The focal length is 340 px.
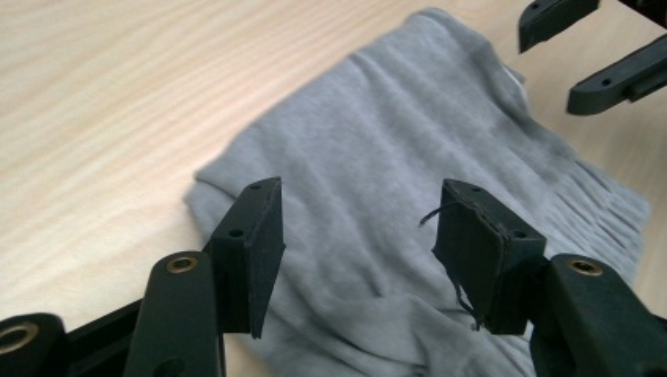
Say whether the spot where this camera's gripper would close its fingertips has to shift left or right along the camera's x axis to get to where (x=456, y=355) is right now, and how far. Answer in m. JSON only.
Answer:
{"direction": "right", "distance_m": 0.037}

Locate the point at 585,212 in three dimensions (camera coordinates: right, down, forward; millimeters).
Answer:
(158, 16, 210)

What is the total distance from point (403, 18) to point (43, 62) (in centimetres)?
25.0

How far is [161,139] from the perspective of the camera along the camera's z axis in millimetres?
178

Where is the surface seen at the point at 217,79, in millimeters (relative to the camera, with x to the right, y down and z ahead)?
(-69, -66, 206)

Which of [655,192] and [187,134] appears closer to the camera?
[187,134]

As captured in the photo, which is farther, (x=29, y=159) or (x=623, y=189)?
(x=623, y=189)

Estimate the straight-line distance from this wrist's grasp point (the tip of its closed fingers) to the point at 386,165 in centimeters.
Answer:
6.7

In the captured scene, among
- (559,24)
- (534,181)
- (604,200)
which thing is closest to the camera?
(559,24)

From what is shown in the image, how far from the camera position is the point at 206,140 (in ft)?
0.601

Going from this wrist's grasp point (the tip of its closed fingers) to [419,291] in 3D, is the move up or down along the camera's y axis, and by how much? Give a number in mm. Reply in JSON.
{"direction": "down", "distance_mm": 37}

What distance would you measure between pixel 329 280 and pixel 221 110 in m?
0.118

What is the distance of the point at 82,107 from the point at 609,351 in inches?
8.76

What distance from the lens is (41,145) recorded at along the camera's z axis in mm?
162

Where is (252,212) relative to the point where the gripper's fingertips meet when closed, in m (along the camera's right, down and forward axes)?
(-0.029, -0.001, -0.035)

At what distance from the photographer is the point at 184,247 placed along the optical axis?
15.3 cm

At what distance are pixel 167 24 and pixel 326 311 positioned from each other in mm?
208

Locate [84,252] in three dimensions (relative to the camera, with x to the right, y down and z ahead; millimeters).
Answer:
(-105, 27, 143)

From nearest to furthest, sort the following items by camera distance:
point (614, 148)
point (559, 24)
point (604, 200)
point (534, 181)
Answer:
point (559, 24) → point (534, 181) → point (604, 200) → point (614, 148)

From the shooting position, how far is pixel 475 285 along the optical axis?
0.247ft

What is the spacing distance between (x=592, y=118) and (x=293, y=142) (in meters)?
0.249

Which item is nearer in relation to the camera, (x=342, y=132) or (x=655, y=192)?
(x=342, y=132)

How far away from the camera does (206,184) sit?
16.0 cm

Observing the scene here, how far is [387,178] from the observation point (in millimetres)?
171

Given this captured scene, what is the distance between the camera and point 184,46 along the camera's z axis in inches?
8.43

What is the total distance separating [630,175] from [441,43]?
16.7cm

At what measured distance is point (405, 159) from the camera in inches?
7.12
